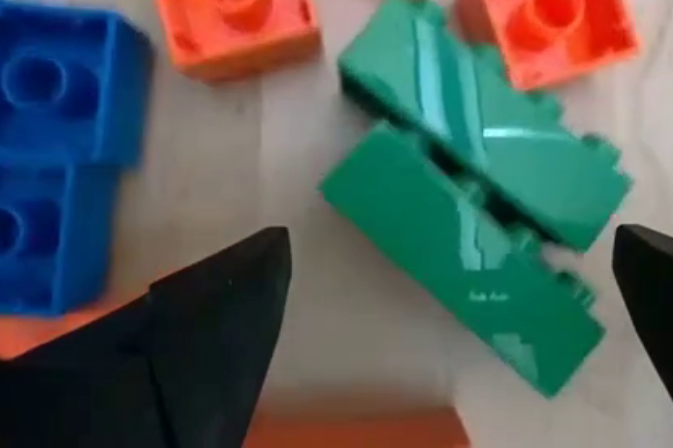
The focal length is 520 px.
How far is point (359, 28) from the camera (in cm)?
13.5
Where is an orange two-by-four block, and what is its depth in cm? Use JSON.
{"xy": [540, 4], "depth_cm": 12.2}
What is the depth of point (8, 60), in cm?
10.8
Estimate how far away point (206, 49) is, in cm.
11.1
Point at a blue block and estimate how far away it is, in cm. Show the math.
Location: (18, 77)
Edges: (12, 163), (17, 4)
Apparent size = √((17 − 12)² + (163 − 4)²) = 159 px
Real size ≈ 3.3 cm
Distance from the camera = focal length × real size ÷ apparent size = 520 × 3.3 ÷ 159 = 10.8 cm
